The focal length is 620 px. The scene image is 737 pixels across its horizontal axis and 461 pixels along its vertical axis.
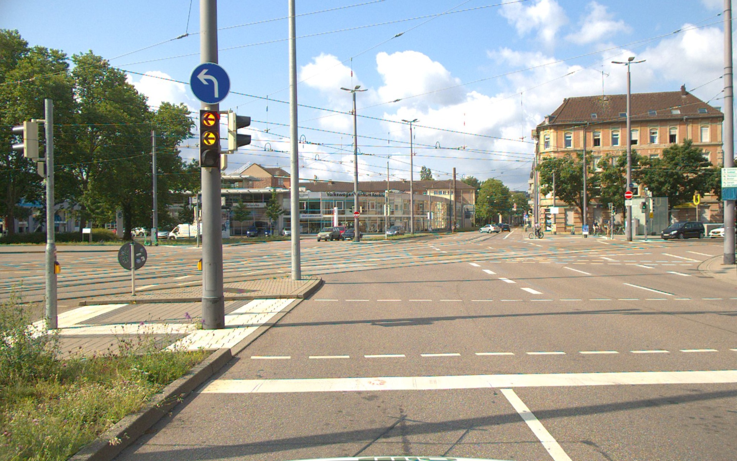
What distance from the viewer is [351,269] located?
72.3 feet

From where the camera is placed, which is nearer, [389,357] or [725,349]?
[389,357]

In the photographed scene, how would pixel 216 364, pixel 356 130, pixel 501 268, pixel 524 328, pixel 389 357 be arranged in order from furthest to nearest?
pixel 356 130
pixel 501 268
pixel 524 328
pixel 389 357
pixel 216 364

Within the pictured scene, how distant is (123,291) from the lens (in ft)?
51.0

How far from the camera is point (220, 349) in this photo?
24.0 ft

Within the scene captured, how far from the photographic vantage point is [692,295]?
1489 centimetres

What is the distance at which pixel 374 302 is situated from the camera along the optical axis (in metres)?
13.0

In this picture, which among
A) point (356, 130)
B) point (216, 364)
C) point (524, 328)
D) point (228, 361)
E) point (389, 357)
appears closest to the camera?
point (216, 364)

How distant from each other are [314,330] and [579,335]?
3943 mm

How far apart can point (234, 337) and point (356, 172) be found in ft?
164

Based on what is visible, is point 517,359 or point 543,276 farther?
point 543,276

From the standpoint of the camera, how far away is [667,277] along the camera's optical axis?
1973cm

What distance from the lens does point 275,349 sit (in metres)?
7.87

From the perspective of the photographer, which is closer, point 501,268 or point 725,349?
point 725,349

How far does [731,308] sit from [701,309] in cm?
71

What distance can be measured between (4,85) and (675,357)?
6153 cm

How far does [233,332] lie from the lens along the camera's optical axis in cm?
907

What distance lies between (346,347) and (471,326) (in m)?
2.59

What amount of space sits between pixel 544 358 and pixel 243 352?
12.0ft

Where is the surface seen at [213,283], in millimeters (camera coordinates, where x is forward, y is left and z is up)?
(17485, 4527, -1523)

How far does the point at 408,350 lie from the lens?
7.93 m

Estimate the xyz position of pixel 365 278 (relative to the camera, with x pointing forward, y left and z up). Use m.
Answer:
(18.73, 0.27, -1.49)

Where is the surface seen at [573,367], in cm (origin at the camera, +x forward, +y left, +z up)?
(711, -228, -153)
